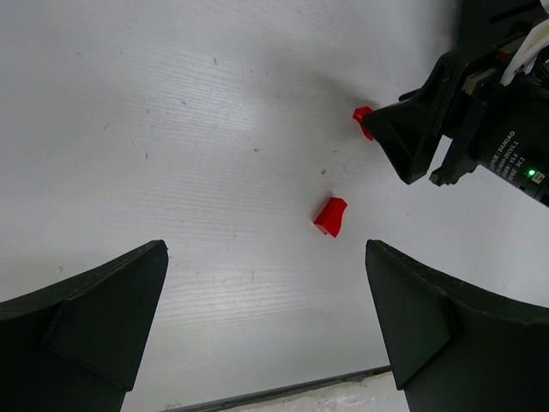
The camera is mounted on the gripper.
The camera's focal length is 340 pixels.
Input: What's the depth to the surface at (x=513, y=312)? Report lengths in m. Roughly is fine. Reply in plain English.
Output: 0.07 meters, roughly.
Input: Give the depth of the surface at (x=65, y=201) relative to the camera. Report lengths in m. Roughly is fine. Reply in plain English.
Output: The camera is 0.22 meters from the surface at (x=65, y=201).
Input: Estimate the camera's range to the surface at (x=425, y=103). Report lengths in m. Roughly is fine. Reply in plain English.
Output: Its depth is about 0.22 meters.
